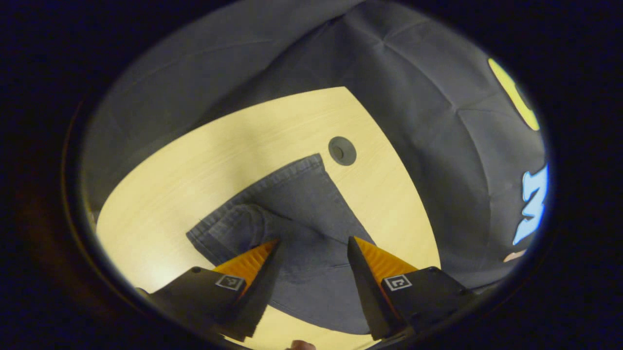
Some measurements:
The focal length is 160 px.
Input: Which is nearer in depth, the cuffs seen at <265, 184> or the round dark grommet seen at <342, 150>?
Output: the cuffs
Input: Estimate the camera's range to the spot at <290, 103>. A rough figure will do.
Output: 285 millimetres
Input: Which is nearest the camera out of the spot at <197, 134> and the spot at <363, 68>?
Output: the spot at <197, 134>
